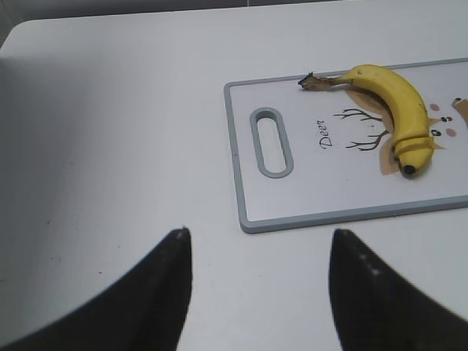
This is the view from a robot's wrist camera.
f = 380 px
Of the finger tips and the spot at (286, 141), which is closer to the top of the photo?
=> The spot at (286, 141) is closer to the top edge than the finger tips.
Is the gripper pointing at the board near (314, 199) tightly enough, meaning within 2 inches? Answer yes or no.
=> no
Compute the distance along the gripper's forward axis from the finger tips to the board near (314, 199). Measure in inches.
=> Looking down the gripper's axis, the fingertips are behind the board near (314, 199) by 10.2 inches.
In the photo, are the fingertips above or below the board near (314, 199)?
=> In the photo, the fingertips are below the board near (314, 199).
